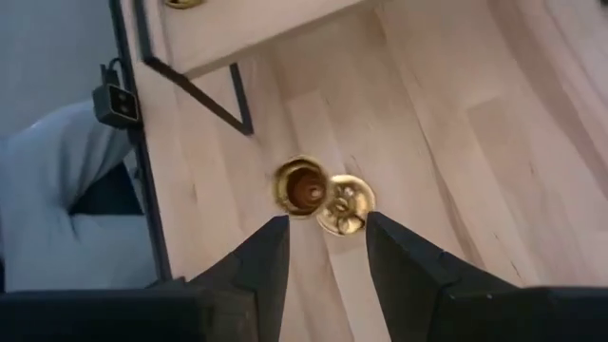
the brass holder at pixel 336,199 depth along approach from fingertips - 8.4 inches.
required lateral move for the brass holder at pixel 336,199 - Right.
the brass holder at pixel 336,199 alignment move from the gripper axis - Right by 1.1 inches / down by 3.6 inches.
